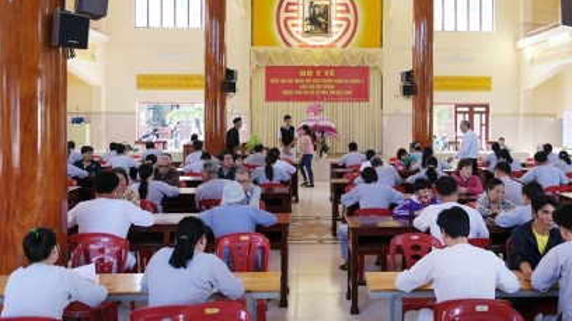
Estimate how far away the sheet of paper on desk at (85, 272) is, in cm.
371.9
